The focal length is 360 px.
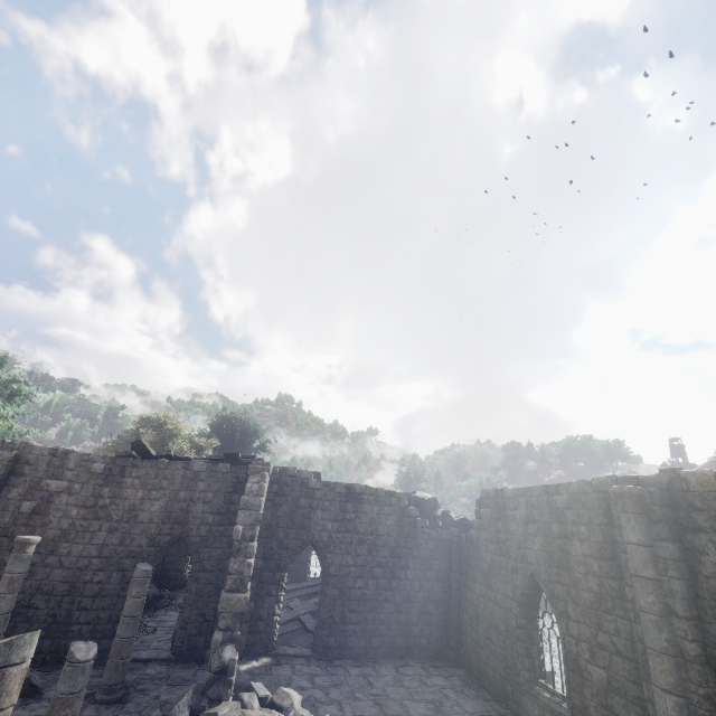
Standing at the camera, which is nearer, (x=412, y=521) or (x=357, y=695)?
(x=357, y=695)

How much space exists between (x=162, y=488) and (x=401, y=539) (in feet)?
34.7

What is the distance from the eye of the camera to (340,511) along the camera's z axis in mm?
16172

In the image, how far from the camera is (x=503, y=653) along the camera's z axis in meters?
12.5

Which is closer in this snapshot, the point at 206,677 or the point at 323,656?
the point at 206,677

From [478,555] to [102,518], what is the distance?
1516 centimetres

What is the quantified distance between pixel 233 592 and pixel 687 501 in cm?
1138

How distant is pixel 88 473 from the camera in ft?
47.3

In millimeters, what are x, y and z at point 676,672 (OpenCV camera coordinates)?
(6432, 6364, 7234)

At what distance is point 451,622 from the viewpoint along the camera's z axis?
15.3 m

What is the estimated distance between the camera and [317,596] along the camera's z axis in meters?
20.5

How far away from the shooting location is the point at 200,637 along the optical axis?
13.4 metres

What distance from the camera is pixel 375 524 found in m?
16.3

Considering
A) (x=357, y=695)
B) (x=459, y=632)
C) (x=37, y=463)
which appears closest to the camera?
(x=357, y=695)

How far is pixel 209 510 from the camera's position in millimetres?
14953

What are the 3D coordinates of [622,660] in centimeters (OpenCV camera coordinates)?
(640, 732, 866)

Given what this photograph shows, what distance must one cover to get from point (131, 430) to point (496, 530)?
26025mm

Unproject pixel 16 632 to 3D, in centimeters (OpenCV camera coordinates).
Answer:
(-1169, 940, 1225)

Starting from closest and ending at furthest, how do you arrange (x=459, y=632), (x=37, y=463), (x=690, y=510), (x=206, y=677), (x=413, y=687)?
(x=690, y=510) → (x=206, y=677) → (x=413, y=687) → (x=37, y=463) → (x=459, y=632)

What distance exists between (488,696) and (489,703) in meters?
0.46

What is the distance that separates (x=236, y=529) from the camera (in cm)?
1058

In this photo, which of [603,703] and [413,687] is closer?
[603,703]

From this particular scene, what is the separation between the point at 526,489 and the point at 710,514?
5.63 m
